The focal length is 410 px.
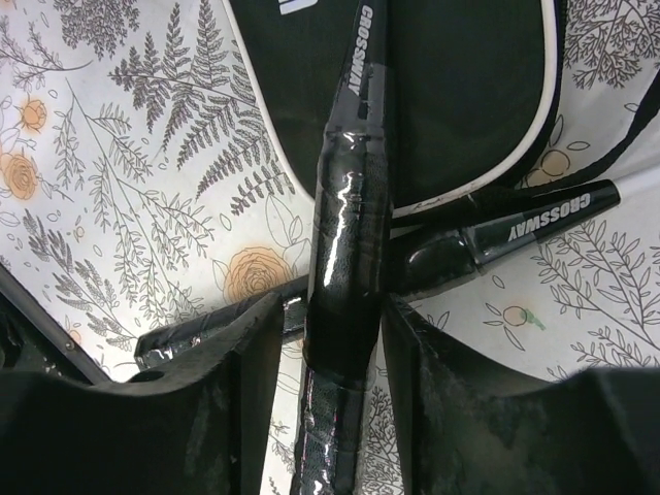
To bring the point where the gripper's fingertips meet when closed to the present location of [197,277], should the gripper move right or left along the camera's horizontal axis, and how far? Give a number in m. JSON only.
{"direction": "left", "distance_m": 0.068}

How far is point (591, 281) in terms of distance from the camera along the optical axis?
14.5 centimetres

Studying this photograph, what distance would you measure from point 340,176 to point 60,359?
0.774ft

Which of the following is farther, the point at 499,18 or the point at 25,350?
the point at 25,350

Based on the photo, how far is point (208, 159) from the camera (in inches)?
7.67

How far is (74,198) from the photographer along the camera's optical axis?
0.230m

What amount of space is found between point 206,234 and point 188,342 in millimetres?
53

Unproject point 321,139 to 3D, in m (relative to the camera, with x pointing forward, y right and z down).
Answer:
(0.152, -0.005, -0.042)

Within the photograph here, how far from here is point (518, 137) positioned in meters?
0.126

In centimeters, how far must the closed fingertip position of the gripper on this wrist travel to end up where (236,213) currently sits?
7.3

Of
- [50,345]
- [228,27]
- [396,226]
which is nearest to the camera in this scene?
[396,226]

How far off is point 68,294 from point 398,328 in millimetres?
223

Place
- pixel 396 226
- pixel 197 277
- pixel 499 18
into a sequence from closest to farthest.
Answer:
pixel 499 18 → pixel 396 226 → pixel 197 277

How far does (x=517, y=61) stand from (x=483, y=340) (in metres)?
0.102

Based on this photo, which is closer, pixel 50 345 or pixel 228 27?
pixel 228 27

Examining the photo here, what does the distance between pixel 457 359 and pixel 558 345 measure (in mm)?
93

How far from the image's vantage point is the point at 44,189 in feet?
0.780

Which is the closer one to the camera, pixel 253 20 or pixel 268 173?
pixel 253 20

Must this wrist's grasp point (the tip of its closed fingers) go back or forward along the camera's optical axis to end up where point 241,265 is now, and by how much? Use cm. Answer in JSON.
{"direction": "forward", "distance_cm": 4.7}

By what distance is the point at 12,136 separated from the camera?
0.241 meters

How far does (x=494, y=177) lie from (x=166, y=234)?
0.528ft

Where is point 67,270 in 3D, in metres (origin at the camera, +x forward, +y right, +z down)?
(0.240, -0.160, 0.011)

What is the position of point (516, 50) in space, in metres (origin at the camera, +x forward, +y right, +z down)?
(0.124, 0.057, -0.063)

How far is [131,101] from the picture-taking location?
207mm

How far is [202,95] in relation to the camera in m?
0.191

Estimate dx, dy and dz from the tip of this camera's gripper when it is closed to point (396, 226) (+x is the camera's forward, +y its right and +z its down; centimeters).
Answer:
(0.3, 2.5, -2.9)

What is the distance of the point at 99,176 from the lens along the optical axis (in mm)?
221
